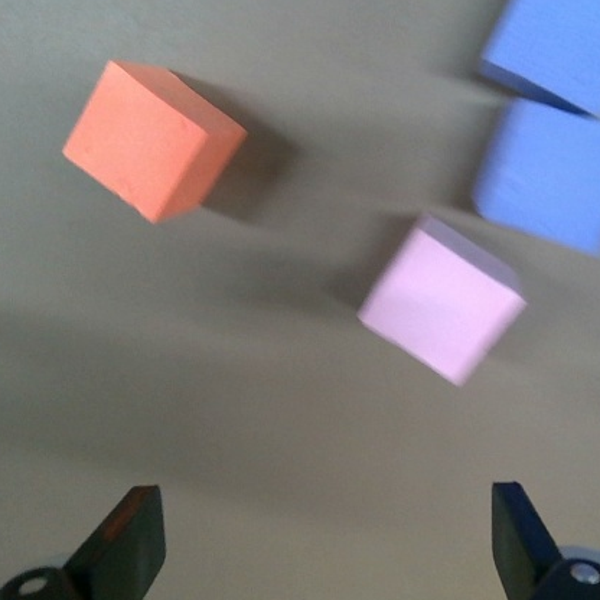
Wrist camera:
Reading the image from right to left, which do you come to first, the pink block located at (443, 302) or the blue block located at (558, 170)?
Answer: The blue block.
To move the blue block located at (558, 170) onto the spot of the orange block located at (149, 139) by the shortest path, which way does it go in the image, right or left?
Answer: Left.
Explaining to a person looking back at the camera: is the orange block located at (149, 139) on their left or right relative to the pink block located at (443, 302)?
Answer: Right.
